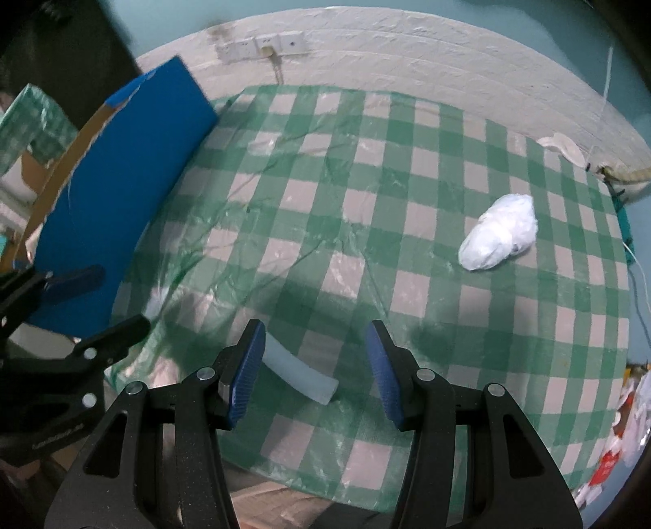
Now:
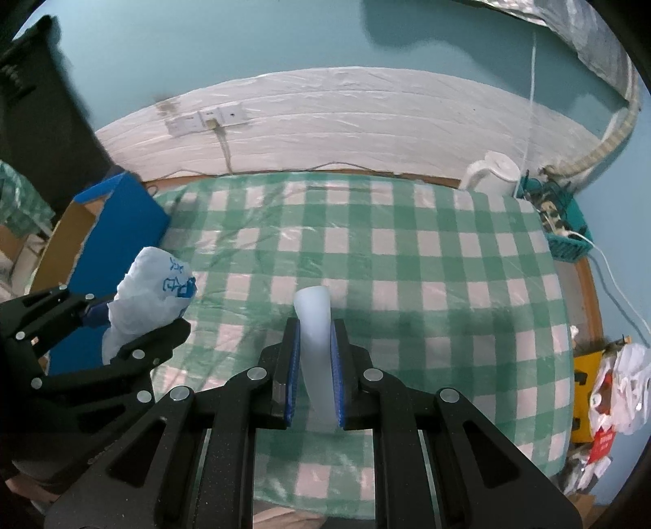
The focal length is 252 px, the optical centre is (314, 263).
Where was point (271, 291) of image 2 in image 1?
[343, 206]
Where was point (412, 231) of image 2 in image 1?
[504, 175]
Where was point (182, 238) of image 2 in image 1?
[232, 138]
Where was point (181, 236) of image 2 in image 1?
[230, 135]
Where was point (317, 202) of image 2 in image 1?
[404, 120]
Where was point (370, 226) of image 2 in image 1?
[462, 157]
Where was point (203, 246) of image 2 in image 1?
[258, 147]
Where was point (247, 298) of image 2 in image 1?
[310, 211]
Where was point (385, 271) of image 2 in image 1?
[478, 209]
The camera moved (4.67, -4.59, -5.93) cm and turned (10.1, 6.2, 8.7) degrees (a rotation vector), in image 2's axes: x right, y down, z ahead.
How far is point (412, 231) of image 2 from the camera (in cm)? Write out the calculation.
In image 1: (504, 175)
Lens distortion: too large to triangulate
Depth ≈ 30.2 cm
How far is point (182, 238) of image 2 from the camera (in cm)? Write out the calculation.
In image 1: (232, 138)
Lens distortion: too large to triangulate
Depth ≈ 32.4 cm
